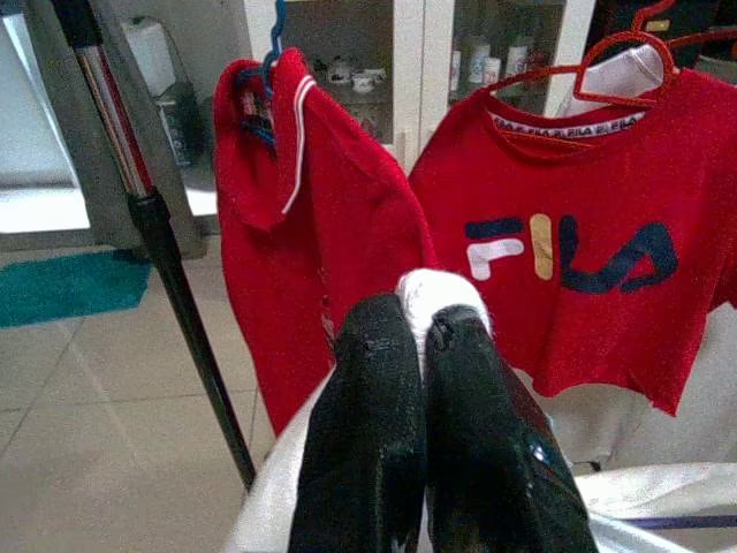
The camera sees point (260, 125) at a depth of 16.1 inches.
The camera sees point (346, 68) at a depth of 43.2 inches.
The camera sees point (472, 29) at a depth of 41.9 inches.
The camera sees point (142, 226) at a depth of 16.5 inches.
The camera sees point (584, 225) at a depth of 19.7 inches.
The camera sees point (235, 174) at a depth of 17.1 inches.
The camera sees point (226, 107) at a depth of 16.6 inches.
